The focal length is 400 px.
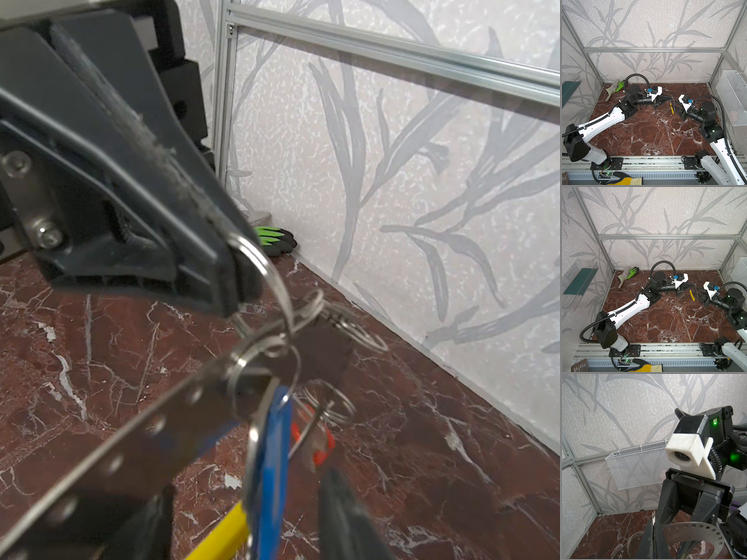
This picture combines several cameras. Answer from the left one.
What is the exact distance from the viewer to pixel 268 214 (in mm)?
901

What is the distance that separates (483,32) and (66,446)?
69.1 centimetres

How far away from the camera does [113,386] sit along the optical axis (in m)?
0.520

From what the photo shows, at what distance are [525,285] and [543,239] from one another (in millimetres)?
63

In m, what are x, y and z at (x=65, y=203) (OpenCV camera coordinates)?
(-0.057, -0.019, 0.100)

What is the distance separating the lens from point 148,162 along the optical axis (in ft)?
0.244

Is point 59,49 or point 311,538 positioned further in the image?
point 311,538

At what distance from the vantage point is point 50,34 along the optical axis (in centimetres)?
9.2

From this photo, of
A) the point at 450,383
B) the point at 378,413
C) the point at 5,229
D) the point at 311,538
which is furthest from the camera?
the point at 450,383

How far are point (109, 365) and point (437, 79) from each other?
0.594 meters

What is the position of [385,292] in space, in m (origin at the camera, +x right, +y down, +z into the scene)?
(0.184, 0.019, 0.741)

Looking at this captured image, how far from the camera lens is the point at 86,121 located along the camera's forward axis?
75 millimetres

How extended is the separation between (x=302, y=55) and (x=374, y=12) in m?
0.153

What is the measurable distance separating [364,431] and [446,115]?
421mm

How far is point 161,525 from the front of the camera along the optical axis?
78mm

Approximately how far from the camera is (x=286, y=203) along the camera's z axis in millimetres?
858

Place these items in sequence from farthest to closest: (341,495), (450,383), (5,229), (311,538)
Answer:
(450,383) → (311,538) → (5,229) → (341,495)

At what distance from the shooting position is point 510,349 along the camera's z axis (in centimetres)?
61.2

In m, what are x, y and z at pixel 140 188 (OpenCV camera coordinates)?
(-0.026, -0.016, 0.070)

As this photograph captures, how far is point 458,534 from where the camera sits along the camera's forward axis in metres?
0.462

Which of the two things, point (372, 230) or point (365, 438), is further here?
point (372, 230)

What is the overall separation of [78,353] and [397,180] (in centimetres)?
54.9

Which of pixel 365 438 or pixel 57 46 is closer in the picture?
pixel 57 46
